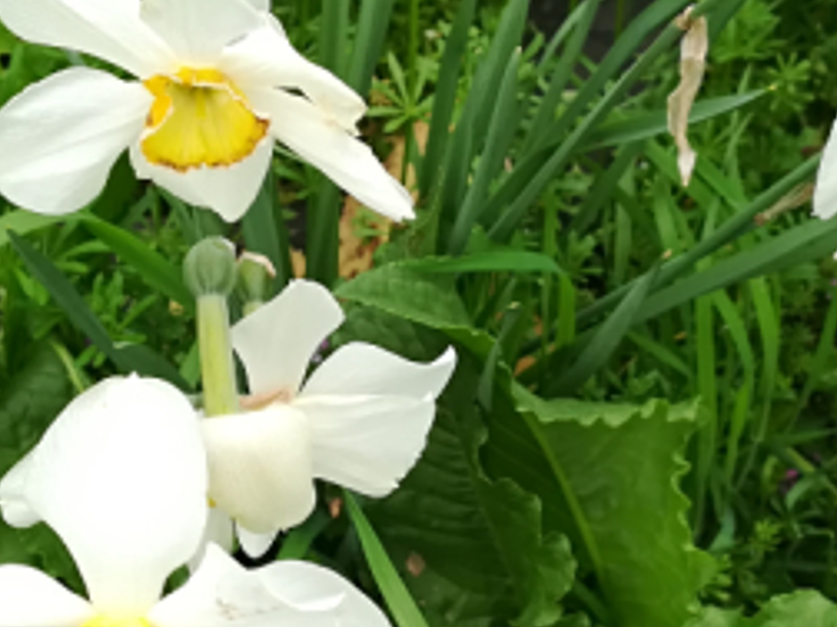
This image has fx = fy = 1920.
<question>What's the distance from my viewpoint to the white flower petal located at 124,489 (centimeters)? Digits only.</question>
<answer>22.8</answer>
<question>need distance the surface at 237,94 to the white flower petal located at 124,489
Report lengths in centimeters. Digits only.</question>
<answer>5.4</answer>
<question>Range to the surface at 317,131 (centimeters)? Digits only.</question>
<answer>24.5</answer>
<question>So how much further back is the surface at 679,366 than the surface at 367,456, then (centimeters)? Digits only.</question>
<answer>10.9</answer>
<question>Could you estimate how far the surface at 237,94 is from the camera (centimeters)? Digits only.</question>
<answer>24.7</answer>
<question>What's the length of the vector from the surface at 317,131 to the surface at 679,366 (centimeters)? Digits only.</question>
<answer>13.4</answer>
